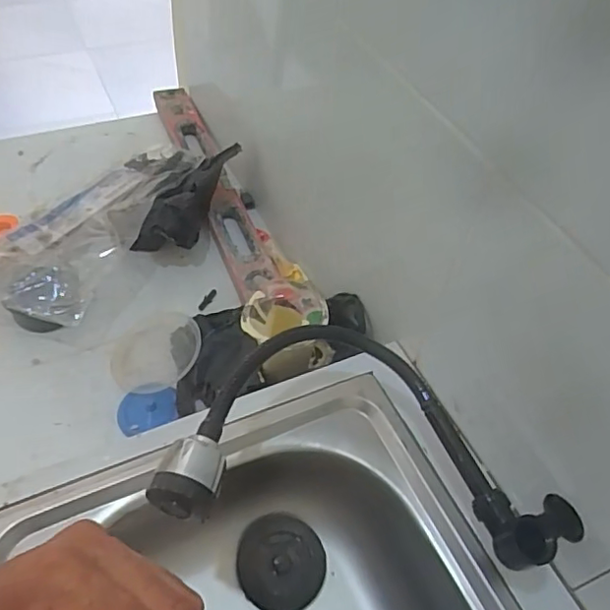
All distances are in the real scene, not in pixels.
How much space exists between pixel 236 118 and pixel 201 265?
0.46 meters

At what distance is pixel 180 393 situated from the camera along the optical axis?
71.0cm

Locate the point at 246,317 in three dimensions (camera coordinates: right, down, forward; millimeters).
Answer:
(-66, 14, 638)

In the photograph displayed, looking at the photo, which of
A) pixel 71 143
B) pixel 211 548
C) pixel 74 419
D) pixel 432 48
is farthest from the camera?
pixel 432 48

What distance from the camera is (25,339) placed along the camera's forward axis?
0.76m

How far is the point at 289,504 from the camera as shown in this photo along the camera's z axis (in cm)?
61.4

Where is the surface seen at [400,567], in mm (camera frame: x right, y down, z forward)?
(99, 271, 589)

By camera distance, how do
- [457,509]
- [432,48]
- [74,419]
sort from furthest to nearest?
[432,48] → [74,419] → [457,509]

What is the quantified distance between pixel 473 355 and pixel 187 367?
344mm

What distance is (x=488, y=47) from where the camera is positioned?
4.168 ft

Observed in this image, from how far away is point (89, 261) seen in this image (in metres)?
0.74

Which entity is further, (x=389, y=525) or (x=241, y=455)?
(x=389, y=525)

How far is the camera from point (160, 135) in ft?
3.48

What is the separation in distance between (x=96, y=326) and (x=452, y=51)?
3.221 feet

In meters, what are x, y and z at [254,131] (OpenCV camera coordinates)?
(-0.108, -0.370, 1.212)

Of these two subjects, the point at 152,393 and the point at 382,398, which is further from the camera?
the point at 152,393

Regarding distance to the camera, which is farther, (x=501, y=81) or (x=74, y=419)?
(x=501, y=81)

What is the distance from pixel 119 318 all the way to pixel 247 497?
332mm

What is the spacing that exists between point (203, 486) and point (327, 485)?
25.0 cm

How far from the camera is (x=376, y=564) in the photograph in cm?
59.3

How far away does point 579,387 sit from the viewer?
1.987ft

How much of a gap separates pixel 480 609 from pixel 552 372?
256 mm

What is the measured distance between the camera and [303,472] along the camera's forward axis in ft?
2.03
